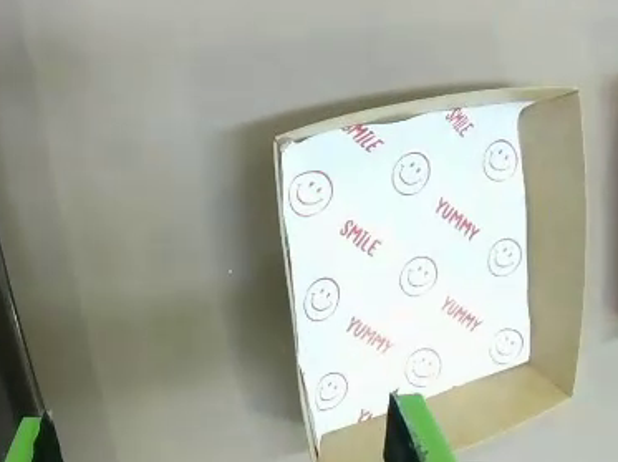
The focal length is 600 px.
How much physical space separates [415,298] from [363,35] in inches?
4.36

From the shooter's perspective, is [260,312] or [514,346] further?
[514,346]

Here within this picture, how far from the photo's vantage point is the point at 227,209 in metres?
0.22

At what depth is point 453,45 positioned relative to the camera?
0.23 meters

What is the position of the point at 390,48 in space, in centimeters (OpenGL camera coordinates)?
(3.3, 7.0, -22.5)

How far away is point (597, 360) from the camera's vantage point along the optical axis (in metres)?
0.30

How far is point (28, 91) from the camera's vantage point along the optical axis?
0.18m

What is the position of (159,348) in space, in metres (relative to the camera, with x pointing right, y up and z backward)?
(-0.056, -0.045, -0.221)

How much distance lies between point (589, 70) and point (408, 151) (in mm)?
108

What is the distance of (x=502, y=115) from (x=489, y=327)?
0.10 metres

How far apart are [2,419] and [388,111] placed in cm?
18.6

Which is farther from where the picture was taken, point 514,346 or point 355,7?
point 514,346

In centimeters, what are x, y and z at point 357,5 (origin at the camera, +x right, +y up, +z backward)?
(2.0, 8.5, -21.7)

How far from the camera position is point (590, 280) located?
289mm

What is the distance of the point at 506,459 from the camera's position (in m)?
0.30

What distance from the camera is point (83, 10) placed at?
0.608 ft

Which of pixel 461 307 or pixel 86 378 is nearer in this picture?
pixel 86 378

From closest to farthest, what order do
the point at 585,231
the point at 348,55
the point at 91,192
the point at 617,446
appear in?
the point at 91,192, the point at 348,55, the point at 585,231, the point at 617,446

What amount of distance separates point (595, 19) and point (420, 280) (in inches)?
6.04

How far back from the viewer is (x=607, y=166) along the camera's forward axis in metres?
0.28

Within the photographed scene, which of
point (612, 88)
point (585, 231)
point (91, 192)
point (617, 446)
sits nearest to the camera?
point (91, 192)

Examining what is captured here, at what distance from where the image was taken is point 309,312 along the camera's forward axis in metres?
0.24

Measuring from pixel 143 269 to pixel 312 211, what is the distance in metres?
0.07
